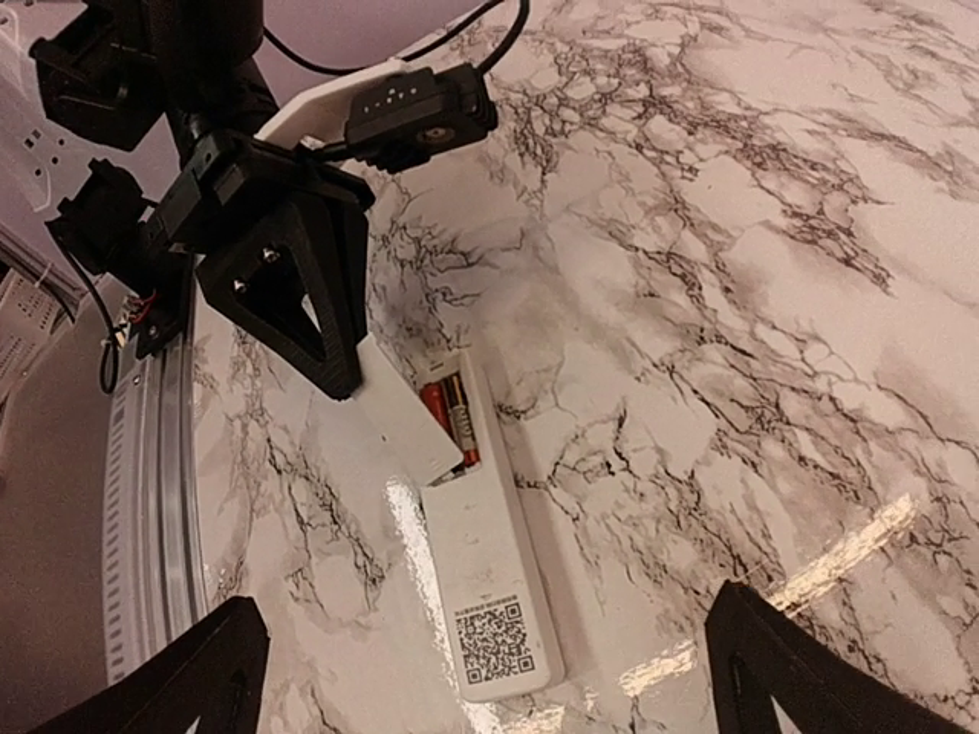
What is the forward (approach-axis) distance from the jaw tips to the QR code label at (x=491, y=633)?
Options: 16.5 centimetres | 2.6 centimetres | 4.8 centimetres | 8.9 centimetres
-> 4.8 centimetres
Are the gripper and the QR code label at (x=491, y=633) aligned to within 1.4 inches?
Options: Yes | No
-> No
